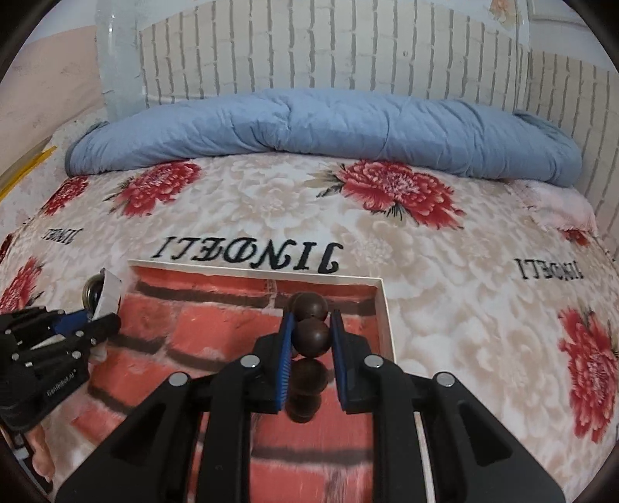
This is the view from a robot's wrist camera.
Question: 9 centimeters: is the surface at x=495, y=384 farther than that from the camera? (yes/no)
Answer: yes

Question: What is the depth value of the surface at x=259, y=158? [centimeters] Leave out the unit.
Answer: 55

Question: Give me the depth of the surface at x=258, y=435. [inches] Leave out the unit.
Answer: 6

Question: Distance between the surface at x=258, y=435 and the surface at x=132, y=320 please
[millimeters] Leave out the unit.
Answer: 203

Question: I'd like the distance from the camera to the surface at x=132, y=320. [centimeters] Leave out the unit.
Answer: 23

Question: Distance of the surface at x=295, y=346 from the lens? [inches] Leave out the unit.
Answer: 4

